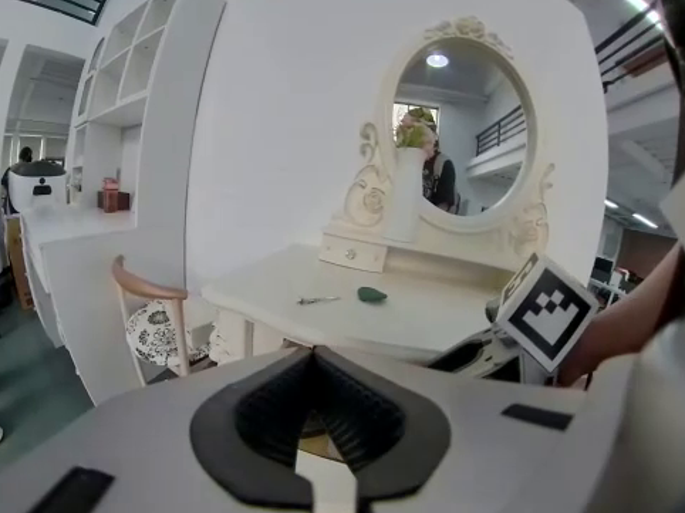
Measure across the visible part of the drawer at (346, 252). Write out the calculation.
True size: about 16.8 cm
Opposite edges: (321, 248), (384, 260)
Size in pixels = sqrt((384 - 321)^2 + (260 - 248)^2) = 64 px
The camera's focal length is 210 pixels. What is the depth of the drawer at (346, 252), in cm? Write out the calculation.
Distance from the camera = focal length * true size / size in pixels = 210 * 16.8 / 64 = 55.1 cm
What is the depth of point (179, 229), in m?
0.884
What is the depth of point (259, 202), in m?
0.765
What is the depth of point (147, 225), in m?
0.718
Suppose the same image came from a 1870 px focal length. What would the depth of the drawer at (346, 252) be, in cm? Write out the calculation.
Distance from the camera = focal length * true size / size in pixels = 1870 * 16.8 / 64 = 490.9 cm
